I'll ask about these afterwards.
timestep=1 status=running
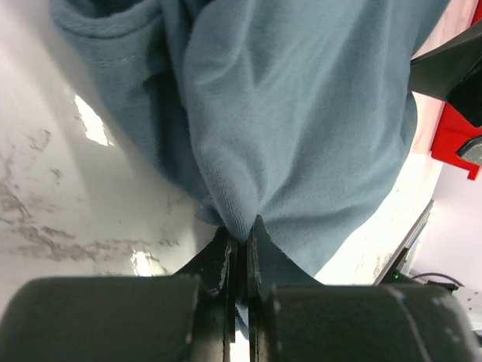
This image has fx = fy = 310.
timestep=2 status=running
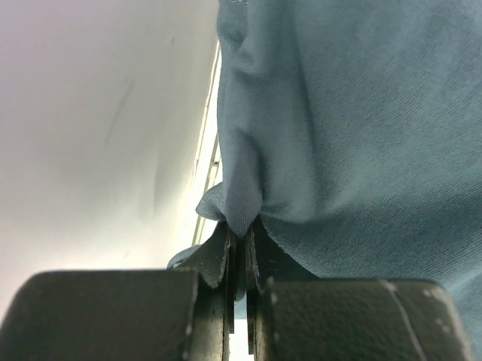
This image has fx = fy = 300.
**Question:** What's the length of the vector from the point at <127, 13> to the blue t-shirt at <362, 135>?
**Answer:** Roughly 9.6 centimetres.

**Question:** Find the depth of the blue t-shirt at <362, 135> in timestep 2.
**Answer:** Roughly 12.0 centimetres.

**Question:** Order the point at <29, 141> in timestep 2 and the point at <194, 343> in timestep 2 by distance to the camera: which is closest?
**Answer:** The point at <194, 343> in timestep 2.

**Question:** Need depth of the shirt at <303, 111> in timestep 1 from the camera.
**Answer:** Roughly 14.8 centimetres.

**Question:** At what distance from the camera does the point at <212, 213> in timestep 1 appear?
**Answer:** Roughly 12.9 centimetres.

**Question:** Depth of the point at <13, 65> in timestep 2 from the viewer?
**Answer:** Roughly 6.8 centimetres.

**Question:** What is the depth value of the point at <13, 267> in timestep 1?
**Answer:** Roughly 9.5 centimetres.

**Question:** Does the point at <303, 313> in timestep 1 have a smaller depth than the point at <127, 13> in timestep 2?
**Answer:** Yes.

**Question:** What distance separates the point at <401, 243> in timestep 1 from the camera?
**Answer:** Roughly 70.3 centimetres.

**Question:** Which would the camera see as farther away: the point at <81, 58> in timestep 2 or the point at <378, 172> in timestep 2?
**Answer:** The point at <378, 172> in timestep 2.

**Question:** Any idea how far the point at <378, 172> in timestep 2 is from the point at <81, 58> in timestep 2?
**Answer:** Roughly 11.5 centimetres.

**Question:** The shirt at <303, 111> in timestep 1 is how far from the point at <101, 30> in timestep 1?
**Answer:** Roughly 9.5 centimetres.

